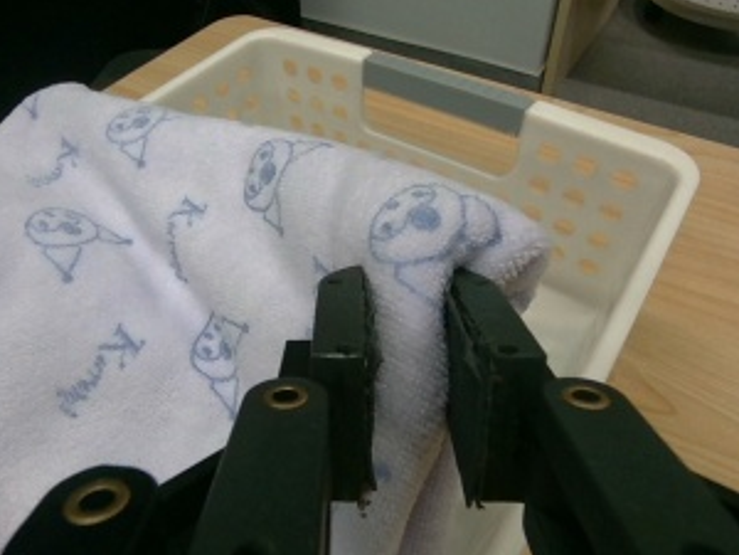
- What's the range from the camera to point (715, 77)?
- The depth is 138.1 cm.
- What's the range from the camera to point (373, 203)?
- The depth is 10.8 cm.
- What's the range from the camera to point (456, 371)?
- The depth is 8.7 cm.
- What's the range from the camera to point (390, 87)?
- The depth is 24.0 cm.
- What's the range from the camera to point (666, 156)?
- The depth is 18.7 cm.
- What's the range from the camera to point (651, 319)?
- The depth is 24.2 cm.
